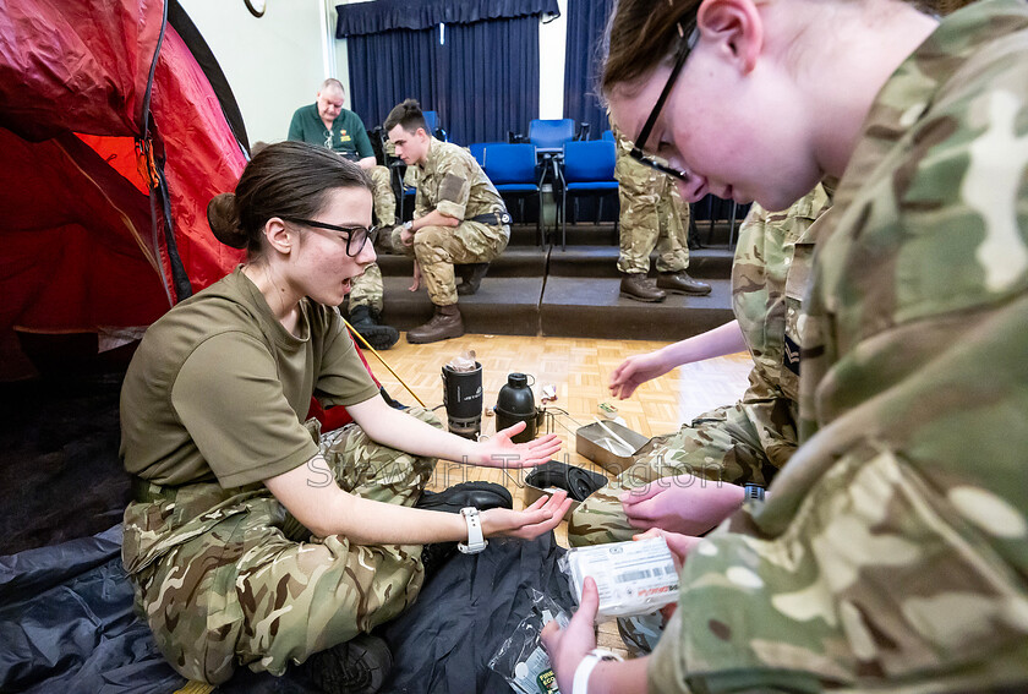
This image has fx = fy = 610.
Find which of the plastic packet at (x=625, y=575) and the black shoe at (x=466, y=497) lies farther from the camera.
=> My answer is the black shoe.
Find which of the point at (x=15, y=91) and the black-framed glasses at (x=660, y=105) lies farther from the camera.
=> My answer is the point at (x=15, y=91).
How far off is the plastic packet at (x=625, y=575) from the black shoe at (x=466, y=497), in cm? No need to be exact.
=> Looks like 48 cm.
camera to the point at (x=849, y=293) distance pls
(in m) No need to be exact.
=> Depth: 0.39 m.
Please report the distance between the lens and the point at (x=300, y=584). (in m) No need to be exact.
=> The point at (x=300, y=584) sits about 0.77 m away.
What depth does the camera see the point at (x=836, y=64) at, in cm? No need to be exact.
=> 45 cm or so.
